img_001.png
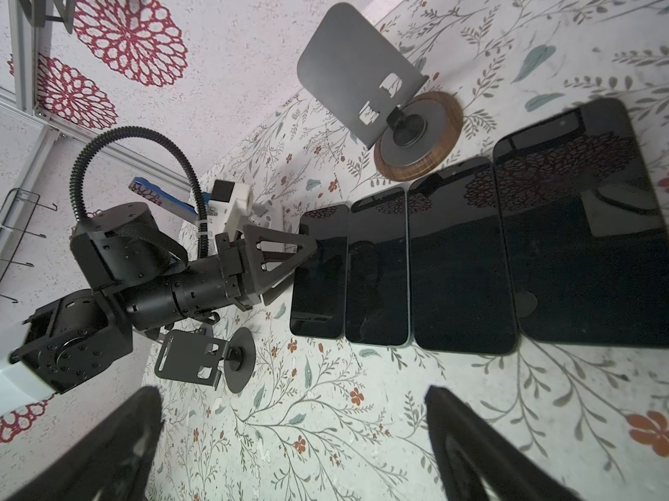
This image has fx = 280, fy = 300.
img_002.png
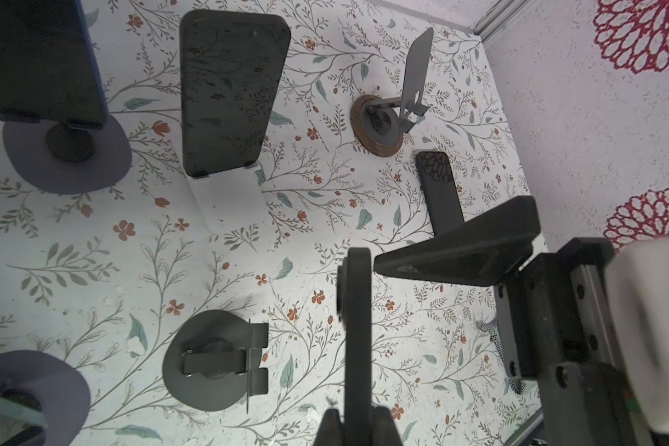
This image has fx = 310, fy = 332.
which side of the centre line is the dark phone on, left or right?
Left.
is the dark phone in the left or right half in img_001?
Right.
